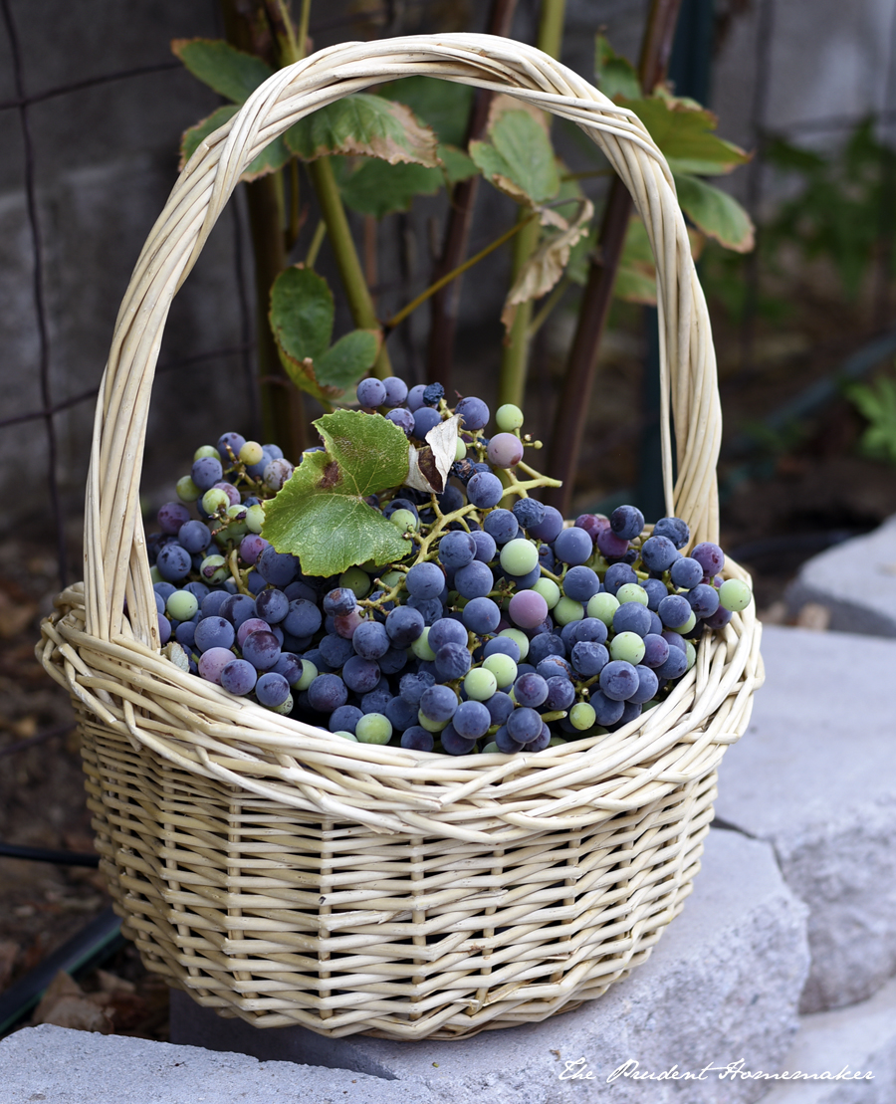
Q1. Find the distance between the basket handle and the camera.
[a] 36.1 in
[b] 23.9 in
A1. [b]

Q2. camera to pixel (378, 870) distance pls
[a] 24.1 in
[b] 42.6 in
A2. [a]

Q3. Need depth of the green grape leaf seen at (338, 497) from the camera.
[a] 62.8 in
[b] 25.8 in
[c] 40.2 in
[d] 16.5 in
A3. [b]

